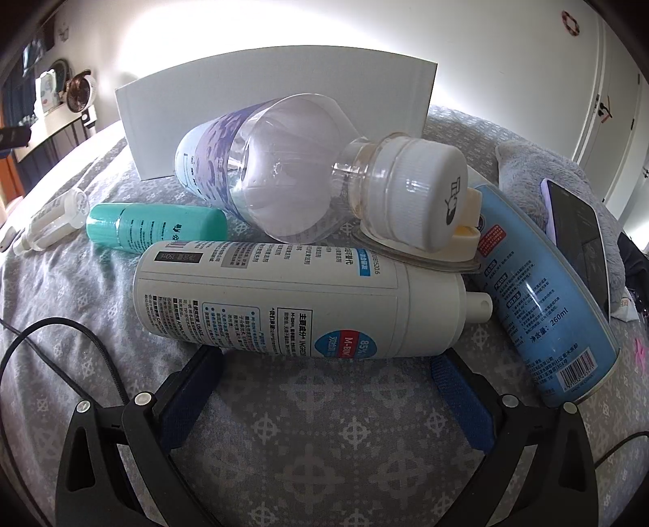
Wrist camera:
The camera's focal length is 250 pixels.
Seen from the camera, point column 345, row 288 lies at a depth of 10.1 cm.
The estimated depth of point column 280, row 285 from the camera is 10.0 cm.
Point column 259, row 309 appears at a camera distance of 10.0 cm.
In the real scene, point column 336, row 301 and point column 259, row 309 are separated by 3.1 cm, point to point.
A string stretched from point column 338, row 291 to point column 345, row 288 would measure 0.3 cm.
